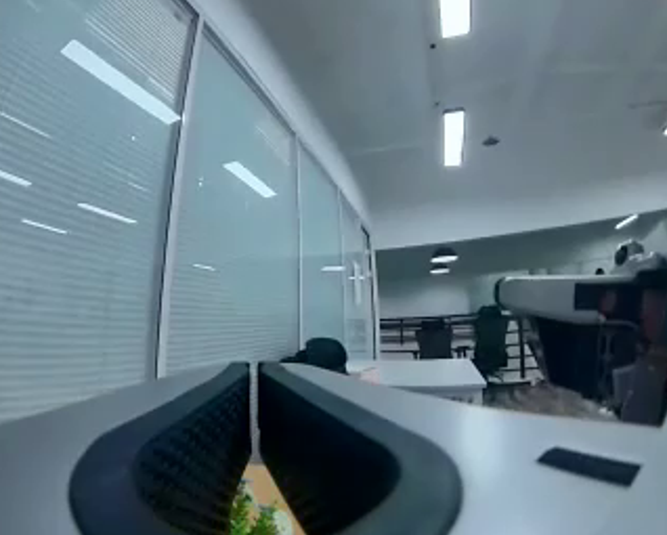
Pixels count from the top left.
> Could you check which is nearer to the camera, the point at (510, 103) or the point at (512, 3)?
The point at (512, 3).
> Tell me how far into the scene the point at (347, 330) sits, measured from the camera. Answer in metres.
About 3.06 m.
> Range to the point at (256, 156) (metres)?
About 1.47 m.
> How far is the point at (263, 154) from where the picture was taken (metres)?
About 1.54 m.
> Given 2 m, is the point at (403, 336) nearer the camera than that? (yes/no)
No.
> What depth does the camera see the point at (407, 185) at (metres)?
About 5.02 m.
